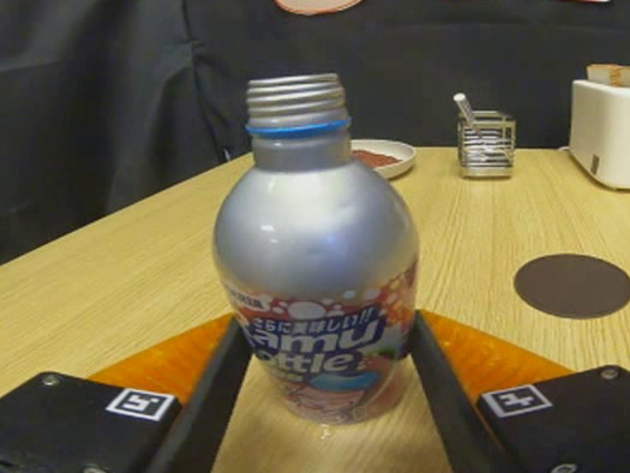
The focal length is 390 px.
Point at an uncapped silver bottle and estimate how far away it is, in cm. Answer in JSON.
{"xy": [316, 262], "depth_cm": 10.3}
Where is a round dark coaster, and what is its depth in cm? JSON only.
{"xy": [573, 286], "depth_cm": 26.2}
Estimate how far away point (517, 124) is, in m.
0.77
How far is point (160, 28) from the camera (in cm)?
105.2
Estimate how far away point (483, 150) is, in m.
0.55
